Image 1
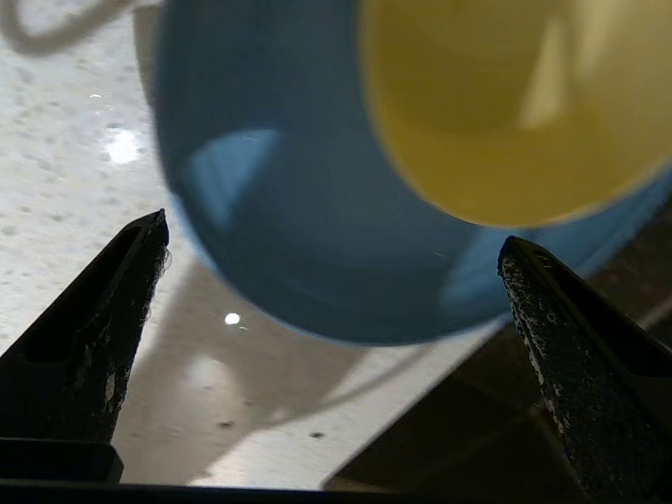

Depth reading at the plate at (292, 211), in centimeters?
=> about 19.6 cm
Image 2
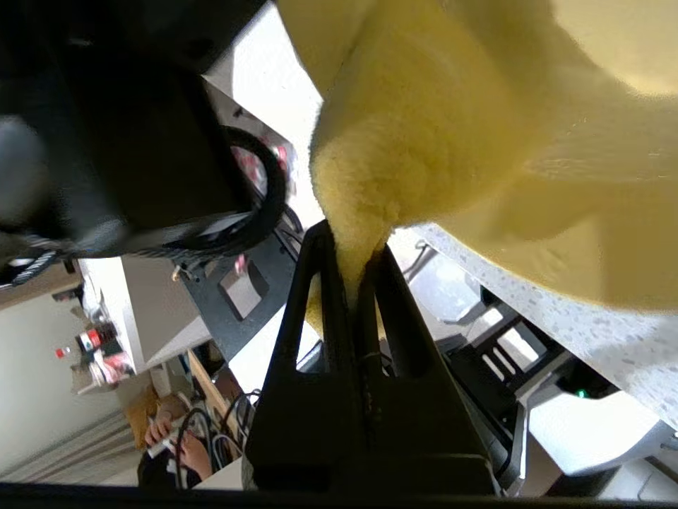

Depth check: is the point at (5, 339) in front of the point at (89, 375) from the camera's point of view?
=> no
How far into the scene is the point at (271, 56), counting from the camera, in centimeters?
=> about 32.7 cm
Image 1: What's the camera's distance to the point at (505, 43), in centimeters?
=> about 17.7 cm
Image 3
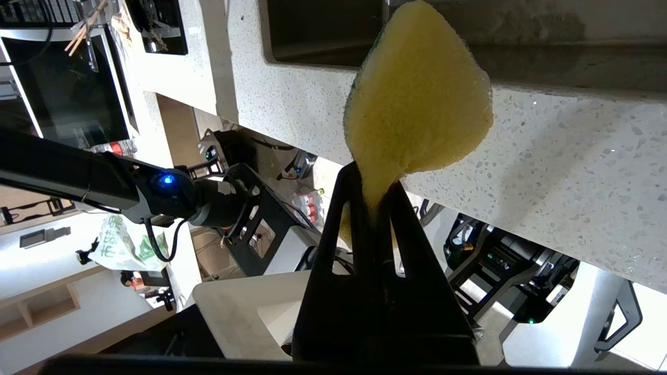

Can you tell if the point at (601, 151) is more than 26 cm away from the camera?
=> no
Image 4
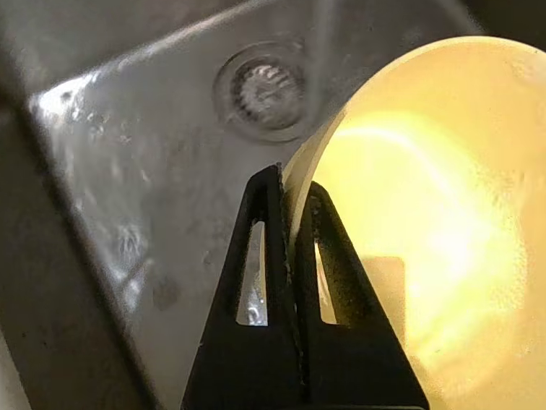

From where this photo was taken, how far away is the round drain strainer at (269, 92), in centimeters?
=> about 42.6 cm
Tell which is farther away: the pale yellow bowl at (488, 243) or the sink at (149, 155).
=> the sink
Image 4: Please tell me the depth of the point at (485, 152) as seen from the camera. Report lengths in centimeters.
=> about 16.3 cm
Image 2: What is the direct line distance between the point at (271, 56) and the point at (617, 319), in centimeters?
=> about 26.9 cm
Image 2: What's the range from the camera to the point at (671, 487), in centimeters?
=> about 99.5 cm
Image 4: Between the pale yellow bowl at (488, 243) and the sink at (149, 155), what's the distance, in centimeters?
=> about 30.0 cm
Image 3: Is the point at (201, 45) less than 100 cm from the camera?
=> yes
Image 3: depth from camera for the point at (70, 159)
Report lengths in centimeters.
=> about 40.3 cm
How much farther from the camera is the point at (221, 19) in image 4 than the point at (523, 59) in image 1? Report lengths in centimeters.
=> 25.4 cm
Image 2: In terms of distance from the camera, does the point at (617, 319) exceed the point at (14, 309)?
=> no
